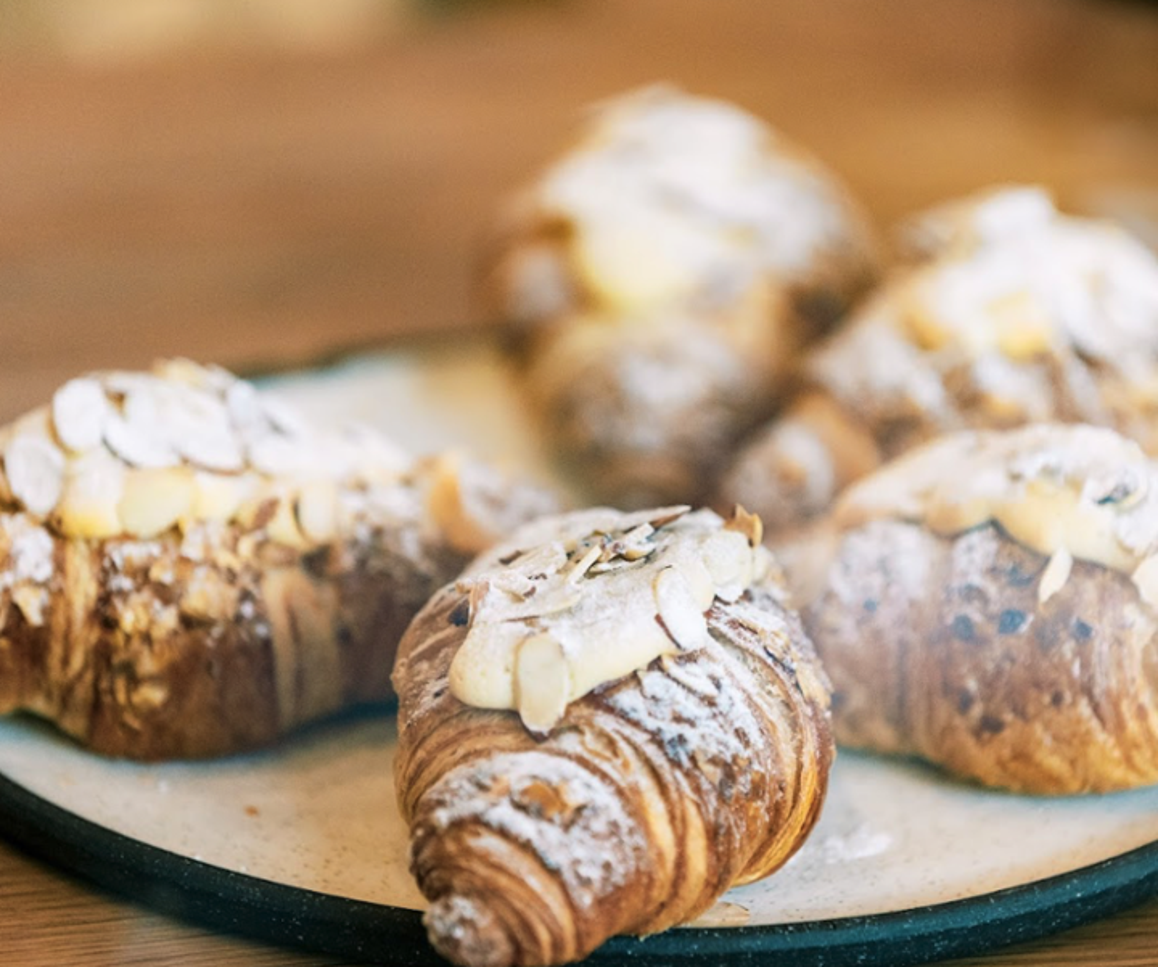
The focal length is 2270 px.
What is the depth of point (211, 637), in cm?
44.8
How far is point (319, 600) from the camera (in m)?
0.462
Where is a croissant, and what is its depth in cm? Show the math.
Location: (671, 287)
Edges: (574, 464), (758, 123)
Apparent size = √((758 - 574)² + (464 - 123)²) = 387 px
True size ≈ 10.0 cm
Distance from the camera = focal length · true size / apparent size = 2270 · 10.0 / 387 = 58.7 cm
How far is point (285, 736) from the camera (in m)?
0.458
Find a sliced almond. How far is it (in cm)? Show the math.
Location: (541, 683)
Edges: (541, 634), (542, 734)
Apparent size = √((542 - 541)² + (734 - 634)²) = 100 px
True size ≈ 1.7 cm
Distance from the camera = focal length · true size / apparent size = 2270 · 1.7 / 100 = 38.6 cm
